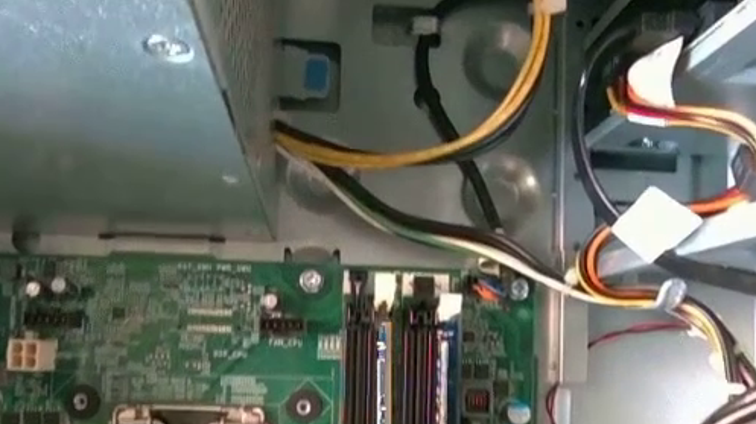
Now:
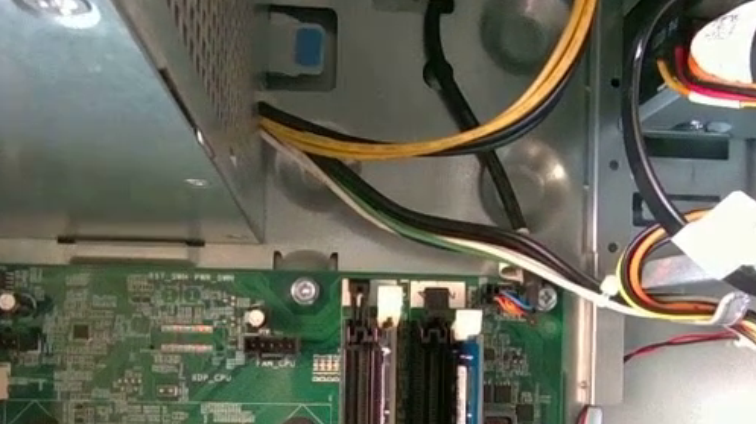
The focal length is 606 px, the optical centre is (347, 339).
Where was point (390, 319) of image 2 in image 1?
[384, 303]
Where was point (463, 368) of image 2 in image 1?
[445, 344]
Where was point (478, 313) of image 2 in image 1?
[458, 297]
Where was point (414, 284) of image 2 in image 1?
[405, 276]
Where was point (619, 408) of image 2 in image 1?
[585, 386]
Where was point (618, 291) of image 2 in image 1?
[578, 280]
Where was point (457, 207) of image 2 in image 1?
[443, 211]
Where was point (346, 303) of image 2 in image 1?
[346, 290]
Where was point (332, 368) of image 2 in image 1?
[334, 347]
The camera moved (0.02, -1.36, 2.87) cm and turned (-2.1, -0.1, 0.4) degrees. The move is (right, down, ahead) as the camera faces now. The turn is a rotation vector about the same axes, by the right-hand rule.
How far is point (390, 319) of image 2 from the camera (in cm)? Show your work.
In image 1: (384, 303)
Lens distortion: small
Corrected for the turn = (384, 303) rotated by (2.1, 0.1, -0.4) degrees = (385, 280)
Shift in y = 280 - 319 = -39 px
Pixels from centre = 280 - 339 = -59 px
Depth = (focal length * move down - pixels from centre * move ahead) / shift = (606 * (-1.36) - (-59) * 2.87) / (-39) = (-824.16 - (-169.33)) / (-39) = -654.83 / (-39) = 16.8 cm
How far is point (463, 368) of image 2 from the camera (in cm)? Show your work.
In image 1: (445, 344)
Lens distortion: small
Corrected for the turn = (445, 344) rotated by (2.1, 0.1, -0.4) degrees = (446, 321)
Shift in y = 321 - 368 = -47 px
Pixels from centre = 321 - 339 = -18 px
Depth = (focal length * move down - pixels from centre * move ahead) / shift = (606 * (-1.36) - (-18) * 2.87) / (-47) = (-824.16 - (-51.66)) / (-47) = -772.5 / (-47) = 16.4 cm
